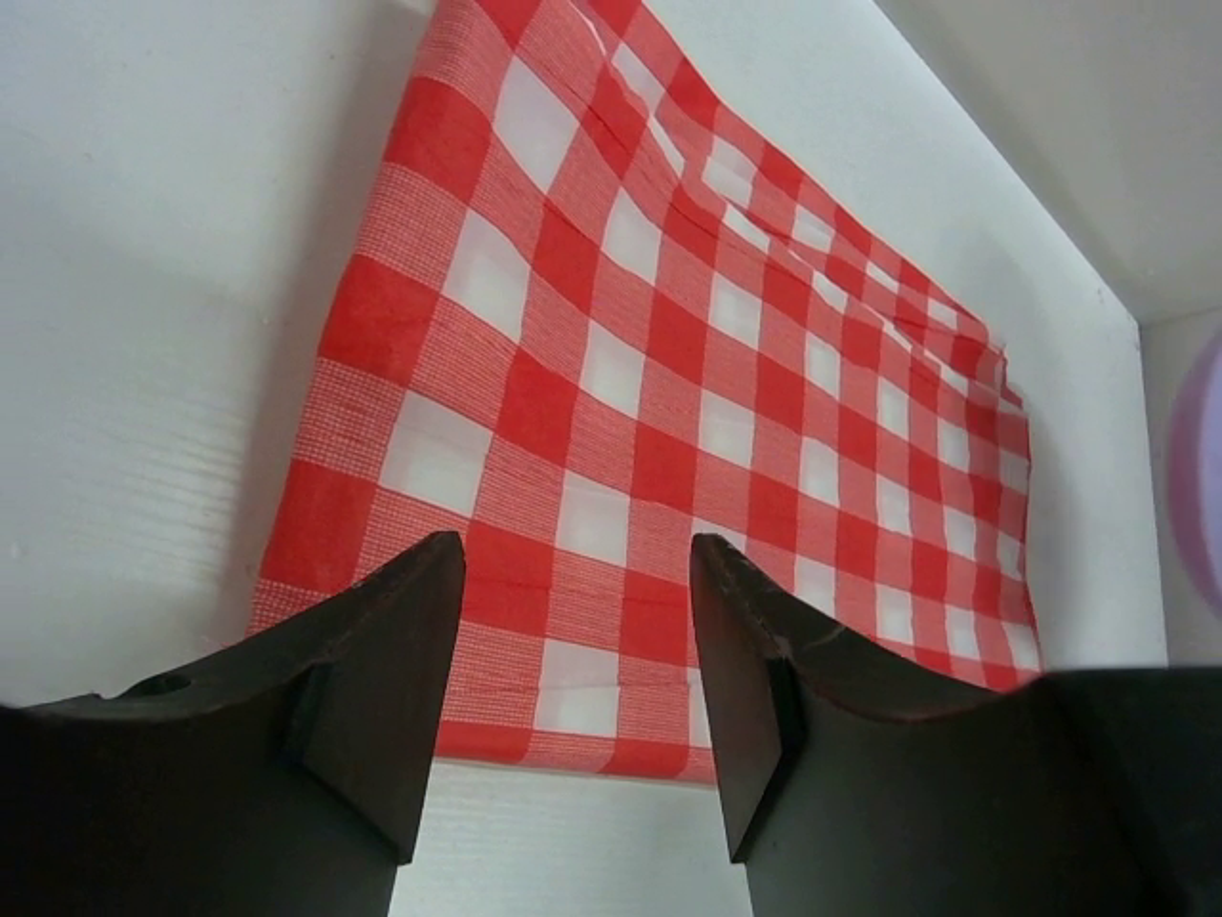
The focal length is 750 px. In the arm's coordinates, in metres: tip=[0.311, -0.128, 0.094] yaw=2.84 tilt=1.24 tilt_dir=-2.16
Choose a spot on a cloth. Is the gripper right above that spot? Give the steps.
Cloth: pixel (613, 339)
Where the gripper would land: (402, 585)
Gap right in the image ≈ 0.066 m
Gap up in the image ≈ 0.090 m
Image right, in the arm's axes = (cos(yaw), sin(yaw)) = (cos(2.84), sin(2.84)) = (-0.955, 0.297)
Image up, in the arm's axes = (-sin(yaw), cos(yaw)) = (-0.297, -0.955)
Move = gap right × image right + gap up × image up = 0.066 × (-0.955, 0.297) + 0.090 × (-0.297, -0.955) = (-0.090, -0.066) m
Goal = tip + move = (0.311, -0.128) + (-0.090, -0.066) = (0.221, -0.194) m
Length of the move = √((-0.090)² + (-0.066)²) = 0.112 m
Lined up (within 0.02 m)? 0.112 ≥ 0.02, so no
